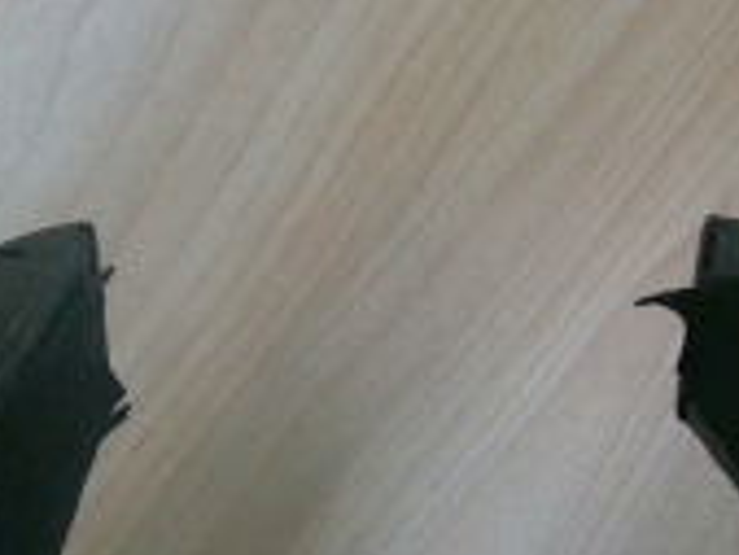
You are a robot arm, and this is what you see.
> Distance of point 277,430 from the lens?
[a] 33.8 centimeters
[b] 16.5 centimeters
b
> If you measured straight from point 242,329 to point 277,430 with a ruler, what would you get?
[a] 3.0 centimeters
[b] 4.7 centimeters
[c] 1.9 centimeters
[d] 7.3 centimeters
c
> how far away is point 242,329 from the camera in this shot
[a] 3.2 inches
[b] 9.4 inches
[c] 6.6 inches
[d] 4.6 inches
c
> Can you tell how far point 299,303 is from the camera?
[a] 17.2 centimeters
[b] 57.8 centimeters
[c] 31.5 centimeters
a
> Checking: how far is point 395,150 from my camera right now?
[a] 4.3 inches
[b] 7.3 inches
b
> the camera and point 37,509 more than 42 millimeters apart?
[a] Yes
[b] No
a
